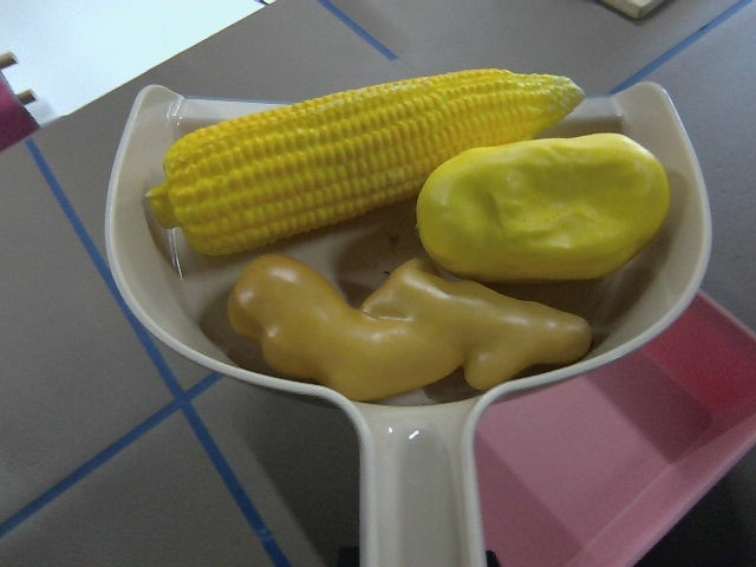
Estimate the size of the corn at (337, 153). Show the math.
Physical span ~ 17.8 cm
Opposite edges: (153, 211), (570, 81)
Span in pixels = sqrt((570 - 153)**2 + (211 - 81)**2) = 437 px
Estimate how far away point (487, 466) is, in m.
0.425
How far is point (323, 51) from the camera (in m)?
0.666
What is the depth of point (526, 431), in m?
0.434
